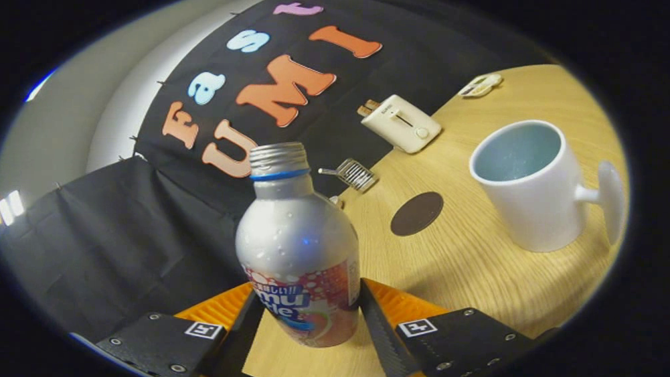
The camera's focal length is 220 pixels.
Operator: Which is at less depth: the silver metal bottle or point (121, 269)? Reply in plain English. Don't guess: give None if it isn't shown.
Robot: In this photo, of the silver metal bottle and point (121, 269), the one closer to the camera is the silver metal bottle.
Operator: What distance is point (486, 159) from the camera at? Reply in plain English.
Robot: In camera coordinates, point (486, 159) has a depth of 12.1cm.
